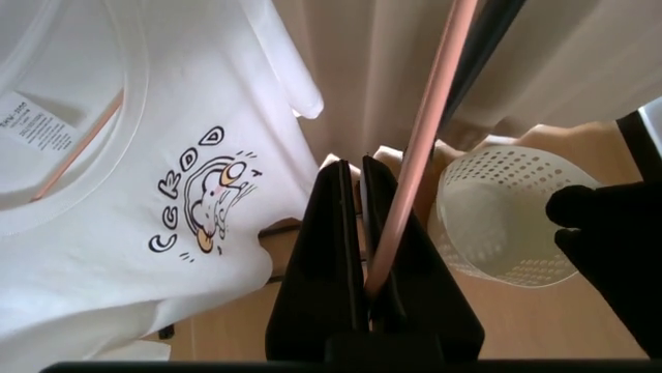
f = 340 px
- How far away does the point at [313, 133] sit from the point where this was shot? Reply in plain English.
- Looking through the camera, the point at [313, 133] is about 91.9 centimeters away.
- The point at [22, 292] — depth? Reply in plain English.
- From the viewpoint of this photo, the point at [22, 292] is 28.5 centimeters away.
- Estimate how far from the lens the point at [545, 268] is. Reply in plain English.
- The point at [545, 268] appears at a camera distance of 94.0 centimeters.
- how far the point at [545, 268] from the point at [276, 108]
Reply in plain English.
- The direct distance between the point at [545, 268] and the point at [276, 108] works out to 88.8 centimeters.
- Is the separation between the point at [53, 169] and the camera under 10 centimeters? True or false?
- False.
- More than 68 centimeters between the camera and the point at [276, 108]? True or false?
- False.
